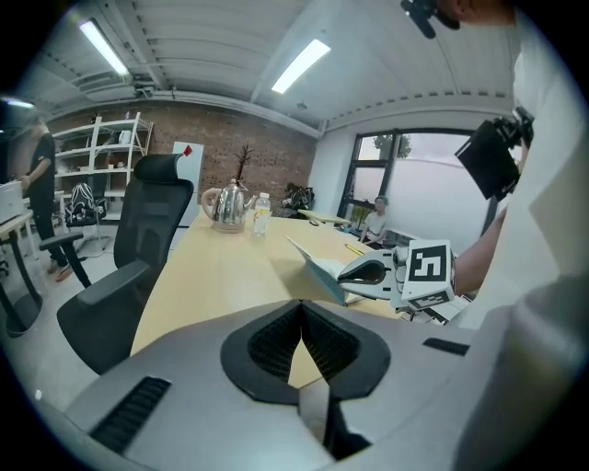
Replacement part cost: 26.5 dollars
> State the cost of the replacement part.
The replacement part costs 26.5 dollars.
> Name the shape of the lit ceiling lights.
Long rectangles
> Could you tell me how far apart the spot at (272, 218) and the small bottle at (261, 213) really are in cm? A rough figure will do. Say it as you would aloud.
forty-two centimetres
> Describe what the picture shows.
A wide-angle view past a gripper's black jaws shows a light wooden table with a kettle, a bottle and an open book-like item, with an office chair, shelves and people around the room.
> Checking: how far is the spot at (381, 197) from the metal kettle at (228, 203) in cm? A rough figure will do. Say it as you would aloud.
two hundred five centimetres
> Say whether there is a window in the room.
Yes, there is.
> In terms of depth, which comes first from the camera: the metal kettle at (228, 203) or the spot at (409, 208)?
the metal kettle at (228, 203)
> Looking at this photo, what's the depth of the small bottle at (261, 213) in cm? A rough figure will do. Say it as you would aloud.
sixty centimetres
